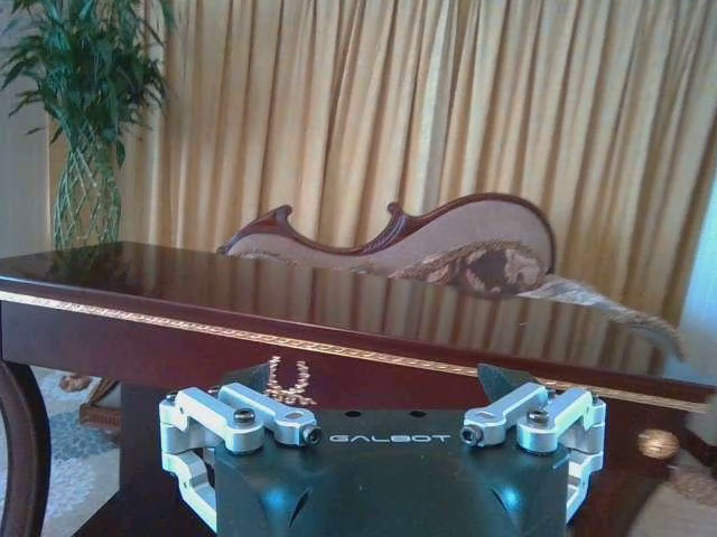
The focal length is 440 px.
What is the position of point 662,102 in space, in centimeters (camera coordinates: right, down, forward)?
(176.0, -96.3, 247.3)

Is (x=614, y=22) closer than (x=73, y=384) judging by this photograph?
No

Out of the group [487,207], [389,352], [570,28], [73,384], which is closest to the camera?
[389,352]

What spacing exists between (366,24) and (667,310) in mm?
2502

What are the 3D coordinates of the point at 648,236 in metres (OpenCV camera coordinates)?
(1.769, -0.207, 2.610)

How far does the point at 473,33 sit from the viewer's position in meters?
2.54

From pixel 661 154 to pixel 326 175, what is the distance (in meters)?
1.98

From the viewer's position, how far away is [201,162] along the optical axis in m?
2.84

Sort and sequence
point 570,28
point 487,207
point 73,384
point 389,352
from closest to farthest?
point 389,352, point 73,384, point 487,207, point 570,28

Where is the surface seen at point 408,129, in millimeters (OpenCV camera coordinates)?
(331, -857, 2638)

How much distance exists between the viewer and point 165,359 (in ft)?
2.27

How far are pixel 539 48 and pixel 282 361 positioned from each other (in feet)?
8.60

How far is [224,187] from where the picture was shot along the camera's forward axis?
2846 millimetres

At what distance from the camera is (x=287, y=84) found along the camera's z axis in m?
2.70

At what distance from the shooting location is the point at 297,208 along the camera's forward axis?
279.8cm

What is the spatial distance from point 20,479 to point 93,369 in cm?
36.6

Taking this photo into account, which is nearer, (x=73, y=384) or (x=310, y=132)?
(x=73, y=384)

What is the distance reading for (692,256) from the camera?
2567 millimetres

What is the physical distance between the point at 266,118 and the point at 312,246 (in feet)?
3.32

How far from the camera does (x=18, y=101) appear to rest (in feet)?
6.74

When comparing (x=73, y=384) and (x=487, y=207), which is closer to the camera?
(x=73, y=384)

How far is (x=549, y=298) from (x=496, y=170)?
1.23 metres

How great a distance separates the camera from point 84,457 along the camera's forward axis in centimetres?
152.3
